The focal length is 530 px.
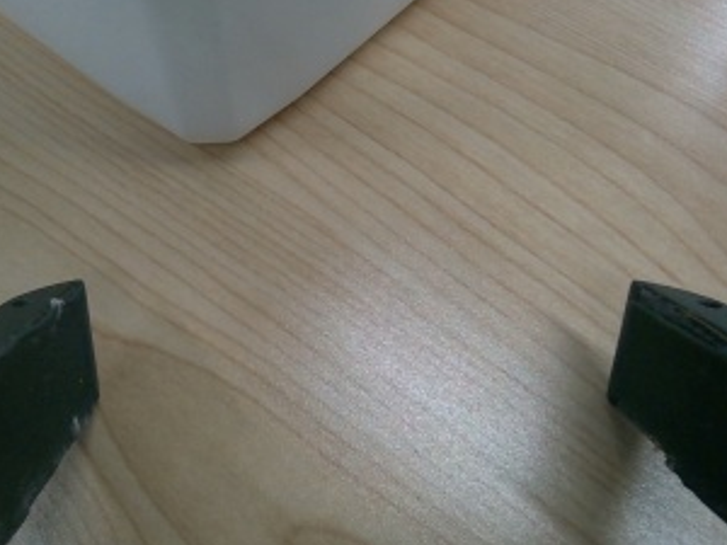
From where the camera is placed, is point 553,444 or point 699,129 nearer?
point 553,444

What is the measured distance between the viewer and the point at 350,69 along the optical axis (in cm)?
13.5

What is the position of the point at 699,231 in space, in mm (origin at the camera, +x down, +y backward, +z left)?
(-9, -122, -72)

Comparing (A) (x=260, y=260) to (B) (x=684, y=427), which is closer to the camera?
(B) (x=684, y=427)

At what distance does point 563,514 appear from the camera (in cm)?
9.3

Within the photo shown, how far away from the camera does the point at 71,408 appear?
0.073 m

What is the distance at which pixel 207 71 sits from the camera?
85 mm

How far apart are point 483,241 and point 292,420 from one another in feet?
0.180

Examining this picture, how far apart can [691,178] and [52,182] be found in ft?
0.479

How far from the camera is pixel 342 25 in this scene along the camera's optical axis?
10.9 cm

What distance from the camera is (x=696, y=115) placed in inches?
5.39

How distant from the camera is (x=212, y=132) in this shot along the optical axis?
0.106 metres

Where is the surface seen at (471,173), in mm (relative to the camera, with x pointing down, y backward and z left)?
(-23, -123, -24)

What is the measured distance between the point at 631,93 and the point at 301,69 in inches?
3.29

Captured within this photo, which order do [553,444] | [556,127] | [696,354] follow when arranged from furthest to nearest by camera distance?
[556,127], [553,444], [696,354]

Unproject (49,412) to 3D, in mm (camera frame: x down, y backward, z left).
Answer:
(19, -67, 43)

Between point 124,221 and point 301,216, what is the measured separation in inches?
1.52

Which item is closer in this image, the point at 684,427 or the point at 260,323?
the point at 684,427

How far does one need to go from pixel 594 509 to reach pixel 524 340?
0.031m

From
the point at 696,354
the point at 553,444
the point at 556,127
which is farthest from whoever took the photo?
the point at 556,127

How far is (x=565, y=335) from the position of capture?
0.354ft

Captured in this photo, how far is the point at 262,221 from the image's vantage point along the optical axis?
0.113m

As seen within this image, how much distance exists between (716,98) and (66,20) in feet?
0.490
